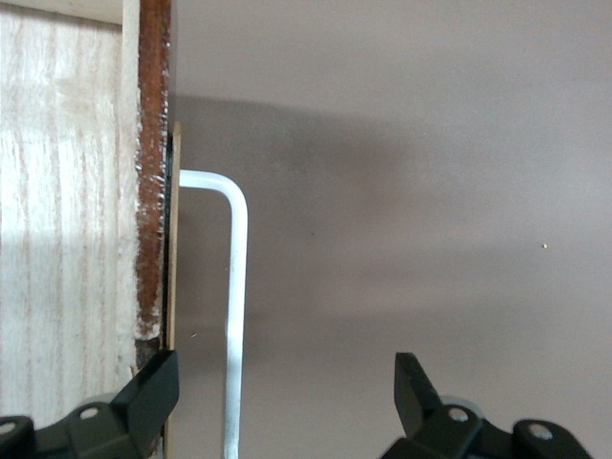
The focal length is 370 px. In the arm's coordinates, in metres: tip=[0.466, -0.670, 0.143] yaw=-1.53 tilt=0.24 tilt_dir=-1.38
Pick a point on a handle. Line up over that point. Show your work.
Handle: at (234, 286)
Where the gripper would land: (255, 298)
Offset right in the image: about -0.017 m
Offset up in the image: about 0.012 m
Image right, in the arm's axes = (cos(yaw), sin(yaw)) = (cos(-1.53), sin(-1.53)) = (0.041, -0.999)
Image up, in the arm's axes = (-sin(yaw), cos(yaw)) = (0.999, 0.041)
Move = offset right * image right + offset up * image up = -0.017 * (0.041, -0.999) + 0.012 * (0.999, 0.041) = (0.011, 0.017) m
Goal = tip + move = (0.466, -0.670) + (0.011, 0.017) = (0.477, -0.653) m
Length of the move = sqrt(0.011^2 + 0.017^2) = 0.02025 m
Lined up before moving (within 0.02 m)? 0.02025 >= 0.02, so no
